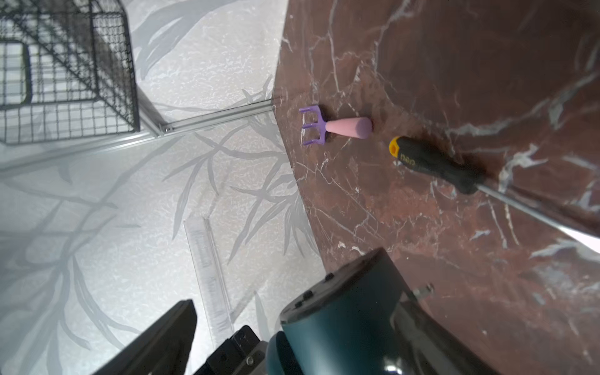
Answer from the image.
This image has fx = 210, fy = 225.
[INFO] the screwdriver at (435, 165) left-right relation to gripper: right
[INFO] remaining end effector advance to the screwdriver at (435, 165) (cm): 11.6
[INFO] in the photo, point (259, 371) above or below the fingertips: below
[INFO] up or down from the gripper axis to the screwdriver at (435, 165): up
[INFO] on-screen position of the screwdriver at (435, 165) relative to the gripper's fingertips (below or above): above
